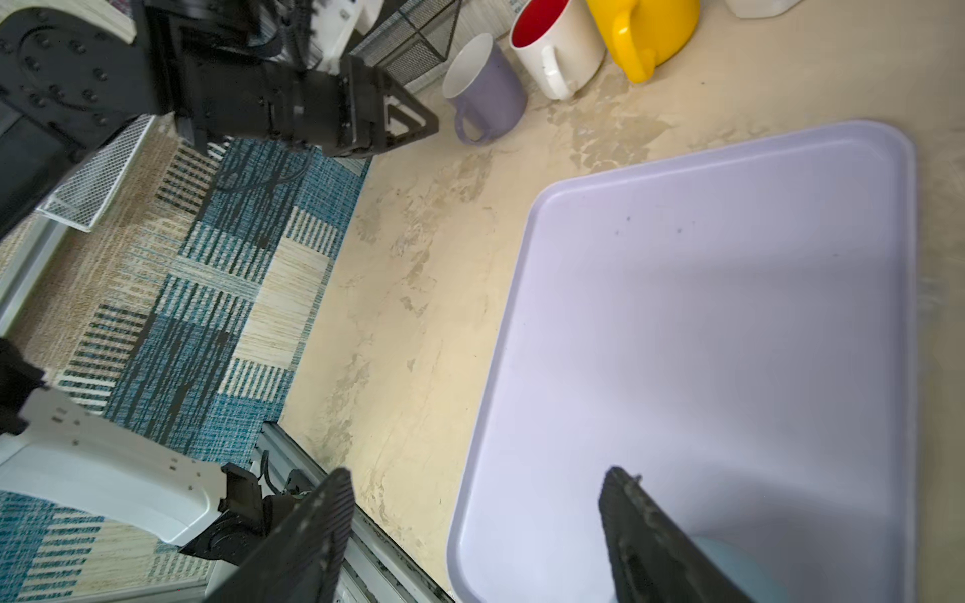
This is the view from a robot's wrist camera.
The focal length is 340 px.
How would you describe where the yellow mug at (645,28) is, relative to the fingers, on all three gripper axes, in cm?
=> 15.4 to the right, 15.2 up, 30.5 forward
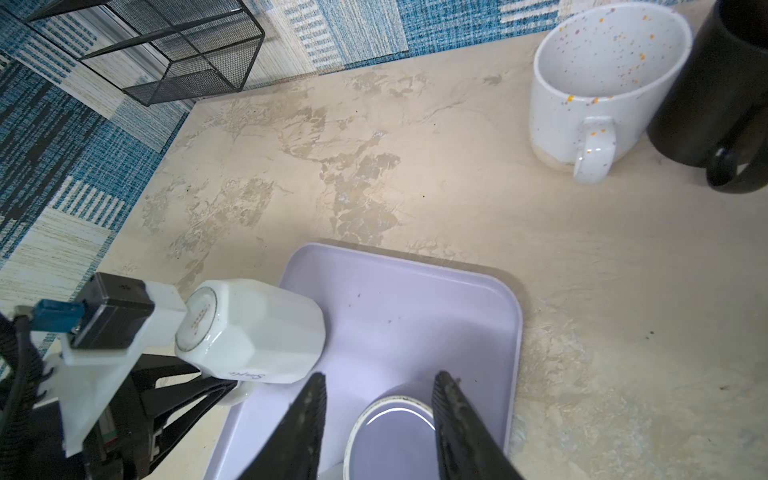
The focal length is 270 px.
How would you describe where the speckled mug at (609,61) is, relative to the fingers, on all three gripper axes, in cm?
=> 20.2 to the right, 11.0 up, 20.9 forward
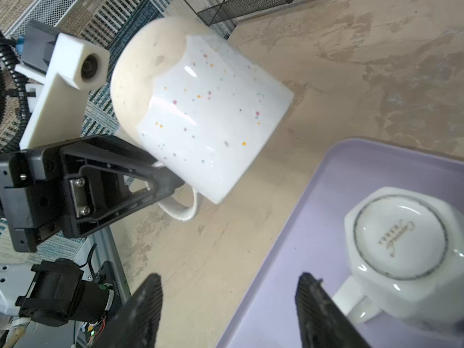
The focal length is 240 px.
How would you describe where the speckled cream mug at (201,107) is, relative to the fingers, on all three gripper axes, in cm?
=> 1.3 to the left, 5.0 up, 6.5 forward
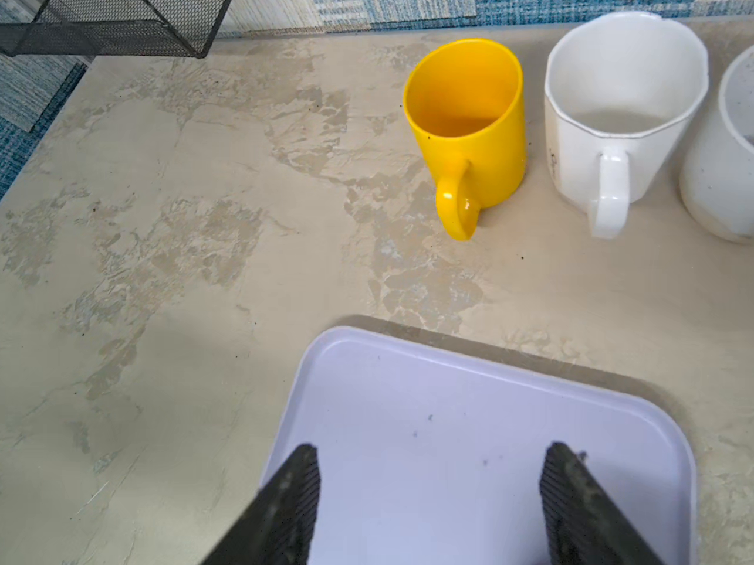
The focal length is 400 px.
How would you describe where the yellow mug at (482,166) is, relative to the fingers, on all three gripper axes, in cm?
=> 3.8 to the right, 1.1 up, 20.2 forward
